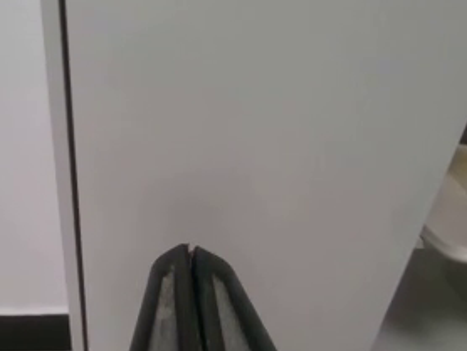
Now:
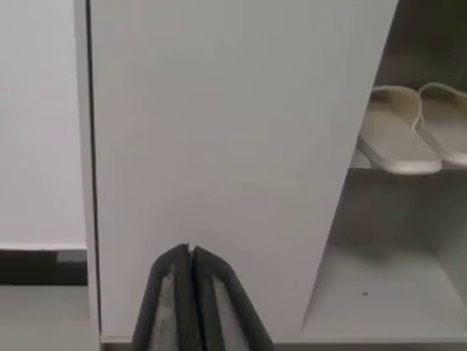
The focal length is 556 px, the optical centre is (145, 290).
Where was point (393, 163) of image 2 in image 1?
[457, 250]
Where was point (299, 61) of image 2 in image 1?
[353, 144]
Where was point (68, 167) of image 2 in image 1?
[52, 225]
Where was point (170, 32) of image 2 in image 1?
[178, 113]
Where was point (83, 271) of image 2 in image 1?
[73, 337]
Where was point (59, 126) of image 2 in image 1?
[41, 181]
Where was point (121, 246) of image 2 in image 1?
out of view
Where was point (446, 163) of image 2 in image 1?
out of view
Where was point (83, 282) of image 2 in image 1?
[73, 349]
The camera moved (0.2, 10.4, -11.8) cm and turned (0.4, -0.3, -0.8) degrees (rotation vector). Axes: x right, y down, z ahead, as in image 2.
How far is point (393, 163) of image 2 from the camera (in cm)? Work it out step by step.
In image 1: (457, 250)
Lens distortion: small
Corrected for the turn = (457, 250) rotated by (-0.4, 0.3, 0.8) degrees = (461, 258)
Parallax in y = 258 − 163 = 95 px
Pixels from centre = 258 − 290 = -32 px
Depth = (focal length × move down − pixels from centre × move ahead) / parallax = (556 × 10.4 − (-32) × (-11.8)) / 95 = (5782.4 − 377.6) / 95 = 5404.8 / 95 = 56.9 cm
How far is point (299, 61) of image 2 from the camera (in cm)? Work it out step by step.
In image 1: (353, 144)
Lens distortion: small
Corrected for the turn = (353, 144) rotated by (-0.4, 0.3, 0.8) degrees = (358, 151)
Parallax in y = 151 − 61 = 90 px
Pixels from centre = 151 − 290 = -139 px
Depth = (focal length × move down − pixels from centre × move ahead) / parallax = (556 × 10.4 − (-139) × (-11.8)) / 90 = (5782.4 − 1640.2) / 90 = 4142.2 / 90 = 46.0 cm
